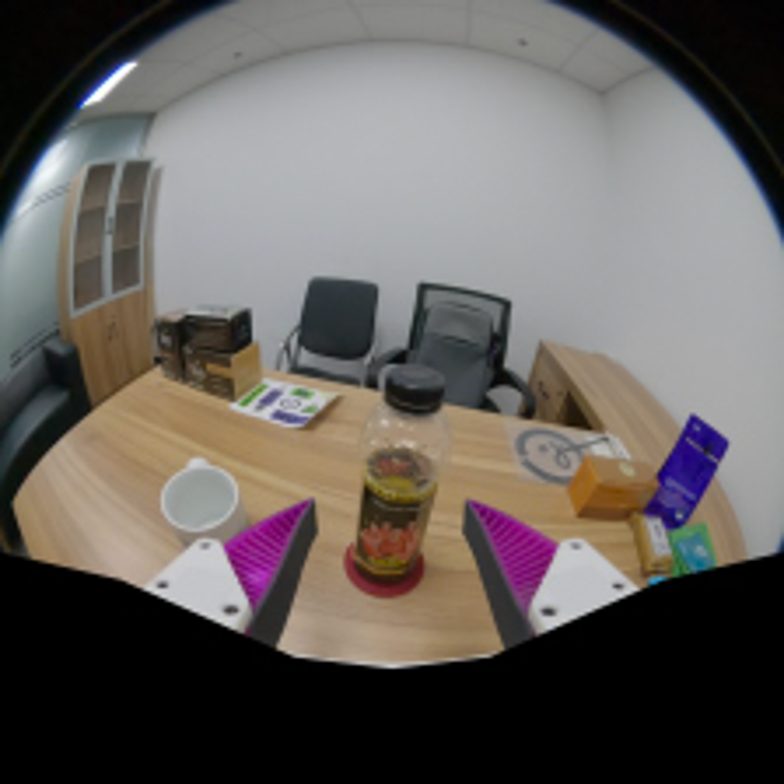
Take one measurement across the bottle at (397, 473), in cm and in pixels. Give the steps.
True size ≈ 5.2 cm
Opposite edges: (367, 469), (439, 479)
Apparent size = √((439 - 367)² + (479 - 469)²) = 73 px
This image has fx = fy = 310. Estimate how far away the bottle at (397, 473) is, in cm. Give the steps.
Distance from the camera = focal length × true size / apparent size = 310 × 5.2 / 73 = 22.1 cm
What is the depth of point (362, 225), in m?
1.501
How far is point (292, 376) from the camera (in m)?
0.679
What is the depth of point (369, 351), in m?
1.475
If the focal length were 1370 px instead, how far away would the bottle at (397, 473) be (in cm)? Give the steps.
Distance from the camera = focal length × true size / apparent size = 1370 × 5.2 / 73 = 97.6 cm
